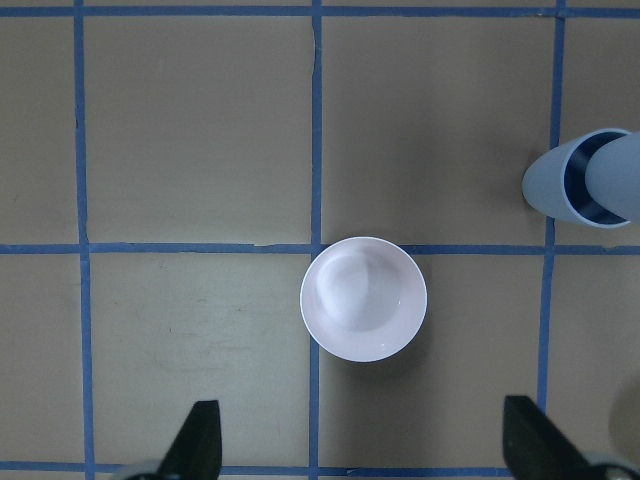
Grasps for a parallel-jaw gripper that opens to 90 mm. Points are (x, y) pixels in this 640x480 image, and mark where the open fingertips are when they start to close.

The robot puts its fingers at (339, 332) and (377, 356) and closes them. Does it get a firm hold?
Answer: No

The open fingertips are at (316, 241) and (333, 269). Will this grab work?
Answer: Yes

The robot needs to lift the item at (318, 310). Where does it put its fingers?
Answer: [[381, 286], [426, 268]]

